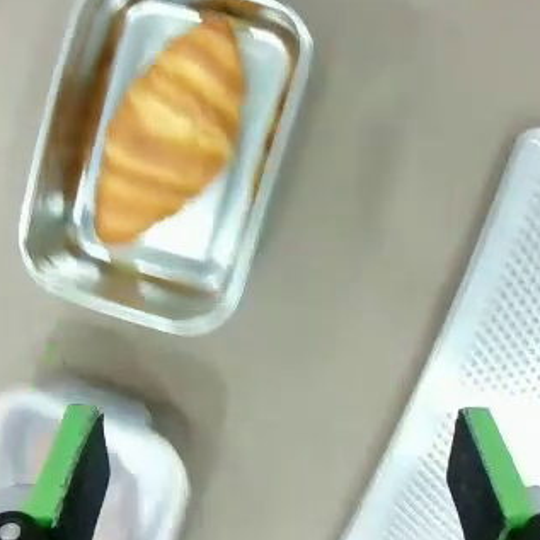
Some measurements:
Which one is less deep in the scene, the golden-brown ridged bread roll or the shiny rectangular steel tray @ (x=176, y=280)?
Answer: the golden-brown ridged bread roll
Confirm or deny: the golden-brown ridged bread roll is wider than 20cm.
Answer: no
how long is the golden-brown ridged bread roll actually, not in the image
Answer: 12.3cm
I need the actual distance from the golden-brown ridged bread roll @ (x=172, y=130) to the shiny rectangular steel tray @ (x=176, y=280), not the on-screen one.
Answer: 10.4cm
